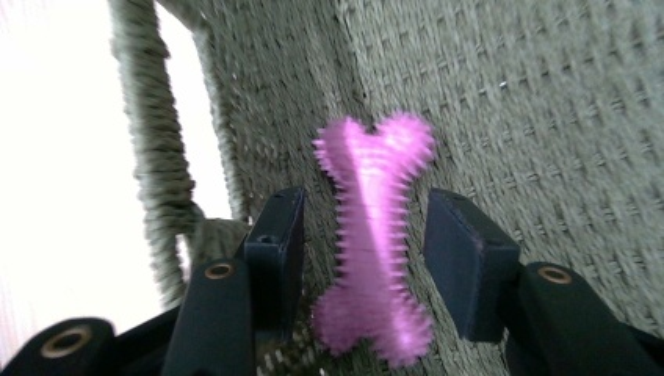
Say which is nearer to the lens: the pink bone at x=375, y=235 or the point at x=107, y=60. the pink bone at x=375, y=235
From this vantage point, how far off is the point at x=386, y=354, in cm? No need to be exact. approx. 15 cm
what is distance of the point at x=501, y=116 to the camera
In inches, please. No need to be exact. approx. 7 in
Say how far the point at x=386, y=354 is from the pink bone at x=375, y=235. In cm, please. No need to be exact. approx. 5 cm
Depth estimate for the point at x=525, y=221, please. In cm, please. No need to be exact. approx. 17 cm
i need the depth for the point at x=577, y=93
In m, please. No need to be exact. approx. 0.17 m
